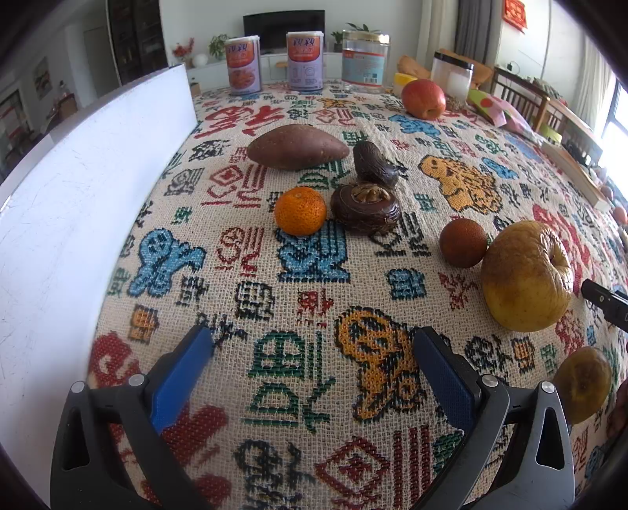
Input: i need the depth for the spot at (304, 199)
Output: 13.7 cm
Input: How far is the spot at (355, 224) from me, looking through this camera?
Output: 14.2 cm
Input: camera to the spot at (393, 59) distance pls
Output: 186.6 cm
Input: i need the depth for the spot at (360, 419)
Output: 8.9 cm
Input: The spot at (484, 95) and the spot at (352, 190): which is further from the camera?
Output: The spot at (484, 95)
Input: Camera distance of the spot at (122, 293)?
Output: 12.4 cm
